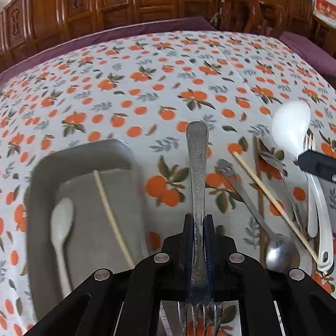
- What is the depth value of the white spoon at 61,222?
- Roughly 19 cm
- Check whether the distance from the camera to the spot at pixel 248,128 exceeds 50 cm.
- No
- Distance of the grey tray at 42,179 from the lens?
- Roughly 19 cm
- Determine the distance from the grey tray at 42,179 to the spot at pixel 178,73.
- Roughly 30 cm
